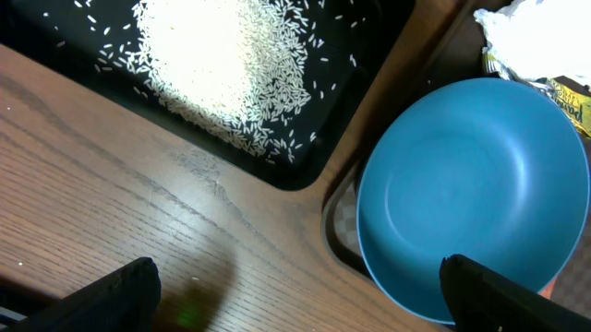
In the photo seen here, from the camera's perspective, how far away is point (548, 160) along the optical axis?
0.850ft

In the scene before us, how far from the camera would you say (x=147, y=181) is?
251 millimetres

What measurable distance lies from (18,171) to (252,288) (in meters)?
0.22

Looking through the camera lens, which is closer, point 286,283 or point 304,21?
point 304,21

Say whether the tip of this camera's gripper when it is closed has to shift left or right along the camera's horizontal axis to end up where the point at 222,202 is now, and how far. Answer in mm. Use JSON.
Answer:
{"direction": "left", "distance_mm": 65}

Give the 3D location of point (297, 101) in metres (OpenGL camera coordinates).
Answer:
(0.000, 0.054, -0.253)

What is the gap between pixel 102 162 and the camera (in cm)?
24.5

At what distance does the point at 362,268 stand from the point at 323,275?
37 millimetres

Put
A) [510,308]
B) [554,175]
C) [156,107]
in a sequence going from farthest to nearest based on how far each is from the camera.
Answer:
1. [554,175]
2. [156,107]
3. [510,308]

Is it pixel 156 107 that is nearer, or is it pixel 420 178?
pixel 156 107

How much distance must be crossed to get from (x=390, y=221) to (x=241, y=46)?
0.20 m

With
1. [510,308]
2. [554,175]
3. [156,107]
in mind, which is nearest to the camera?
[510,308]

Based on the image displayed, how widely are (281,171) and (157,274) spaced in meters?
0.17

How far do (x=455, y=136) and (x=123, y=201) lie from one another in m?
0.30

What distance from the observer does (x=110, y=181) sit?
24.7 centimetres

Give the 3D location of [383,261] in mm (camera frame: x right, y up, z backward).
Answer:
(76, -85, -266)

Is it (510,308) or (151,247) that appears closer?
(510,308)

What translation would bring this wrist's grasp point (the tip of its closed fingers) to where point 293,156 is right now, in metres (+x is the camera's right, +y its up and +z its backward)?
(-0.003, 0.042, -0.164)

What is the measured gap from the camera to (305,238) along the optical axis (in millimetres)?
275

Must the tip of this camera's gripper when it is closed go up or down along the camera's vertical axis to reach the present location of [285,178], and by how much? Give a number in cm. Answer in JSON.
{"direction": "up", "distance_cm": 2.4}

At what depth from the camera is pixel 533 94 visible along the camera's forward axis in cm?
23.0

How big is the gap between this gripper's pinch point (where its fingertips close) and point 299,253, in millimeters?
187

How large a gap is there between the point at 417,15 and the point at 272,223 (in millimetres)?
221

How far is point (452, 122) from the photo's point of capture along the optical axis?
265 mm

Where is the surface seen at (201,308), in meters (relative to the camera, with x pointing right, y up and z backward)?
(-0.088, -0.130, -0.273)

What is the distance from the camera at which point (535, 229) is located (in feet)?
0.89

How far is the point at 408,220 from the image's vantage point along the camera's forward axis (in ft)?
0.92
